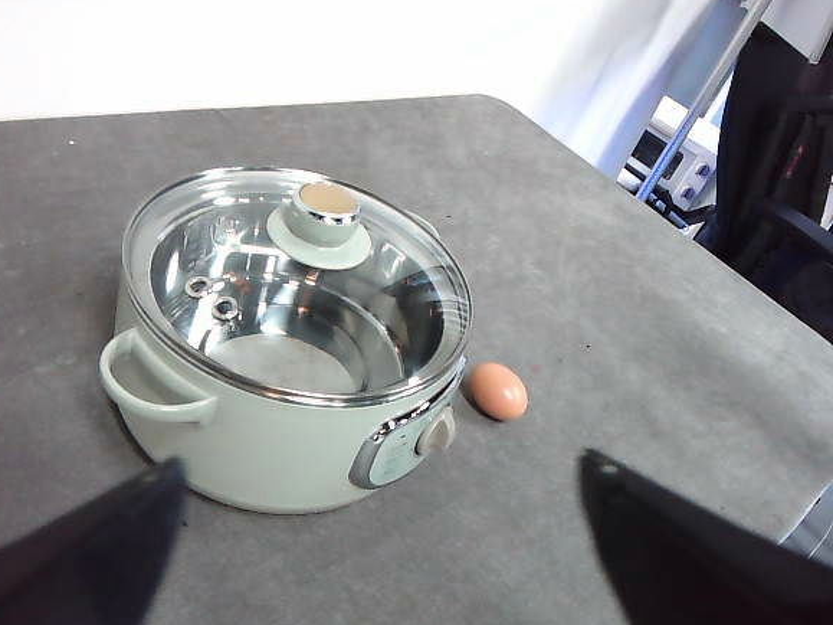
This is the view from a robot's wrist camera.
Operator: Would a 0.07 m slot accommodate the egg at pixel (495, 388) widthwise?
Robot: Yes
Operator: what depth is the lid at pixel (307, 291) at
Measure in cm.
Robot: 55.6 cm
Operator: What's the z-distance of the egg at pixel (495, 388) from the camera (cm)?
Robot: 57.4 cm
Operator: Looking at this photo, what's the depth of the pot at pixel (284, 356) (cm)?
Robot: 54.5 cm
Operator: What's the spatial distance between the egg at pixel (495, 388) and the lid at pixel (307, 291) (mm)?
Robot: 185 mm
